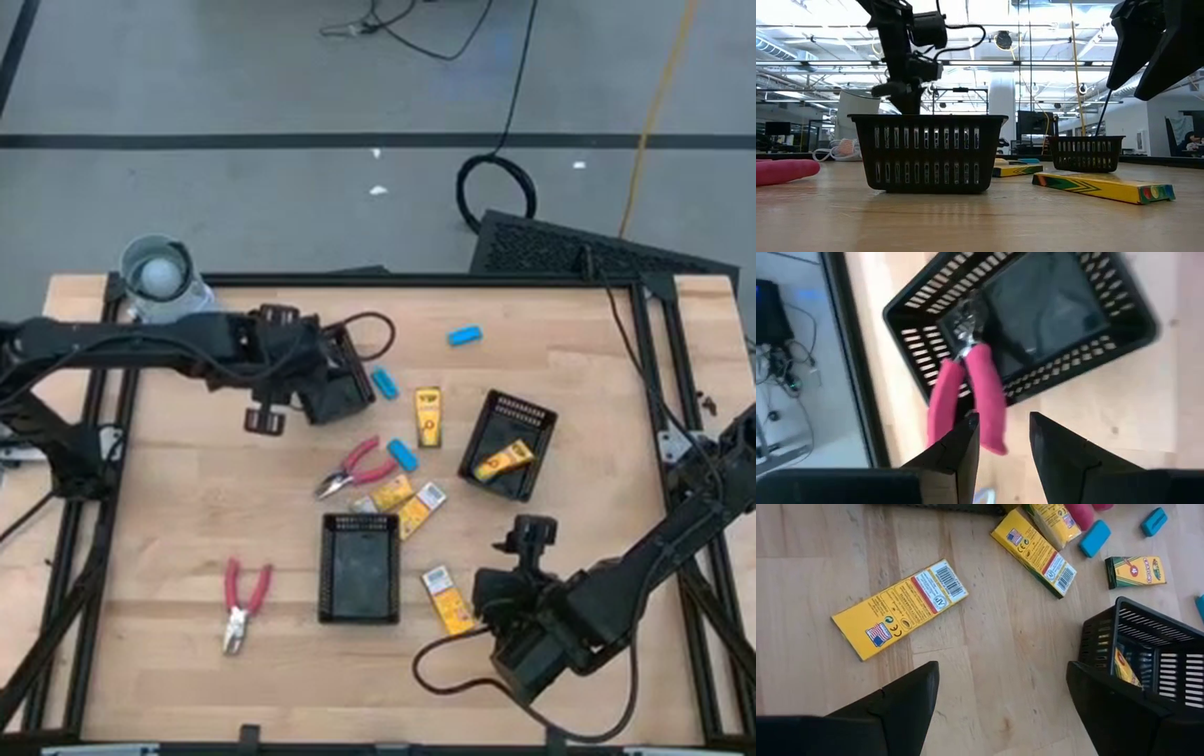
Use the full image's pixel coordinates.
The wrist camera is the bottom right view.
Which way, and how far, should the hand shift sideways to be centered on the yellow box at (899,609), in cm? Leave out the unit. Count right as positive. -7.4
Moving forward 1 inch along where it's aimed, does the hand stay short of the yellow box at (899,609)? Yes.
